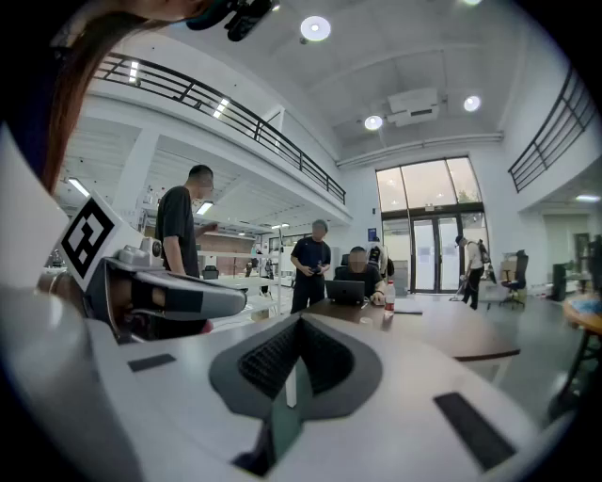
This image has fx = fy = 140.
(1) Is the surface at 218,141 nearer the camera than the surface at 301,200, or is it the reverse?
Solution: surface at 218,141
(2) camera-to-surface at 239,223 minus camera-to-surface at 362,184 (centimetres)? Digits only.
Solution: -278
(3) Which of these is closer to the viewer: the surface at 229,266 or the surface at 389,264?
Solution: surface at 389,264
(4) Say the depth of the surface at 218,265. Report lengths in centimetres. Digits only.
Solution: 591
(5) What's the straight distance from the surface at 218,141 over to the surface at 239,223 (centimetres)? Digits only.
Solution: 116
